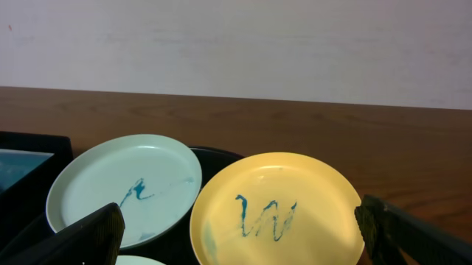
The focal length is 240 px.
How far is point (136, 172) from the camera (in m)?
0.344
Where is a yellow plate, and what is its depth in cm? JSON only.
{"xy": [276, 210], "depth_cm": 28.0}
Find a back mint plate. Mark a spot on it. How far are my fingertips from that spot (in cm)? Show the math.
Where the fingertips would meet: pixel (233, 219), depth ≈ 9.5 cm
Back mint plate: pixel (121, 187), depth ≈ 32.3 cm
Forward = object depth − fingertip depth = 32.3 − 9.5 = 22.8 cm
Right of the fingertips ≈ -15.3 cm
Down from the fingertips ≈ 4.1 cm
Straight-line distance = √(forward² + right² + down²) = √(22.8² + (-15.3)² + 4.1²) = 27.8 cm
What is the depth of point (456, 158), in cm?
40.8
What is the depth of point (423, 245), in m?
0.063
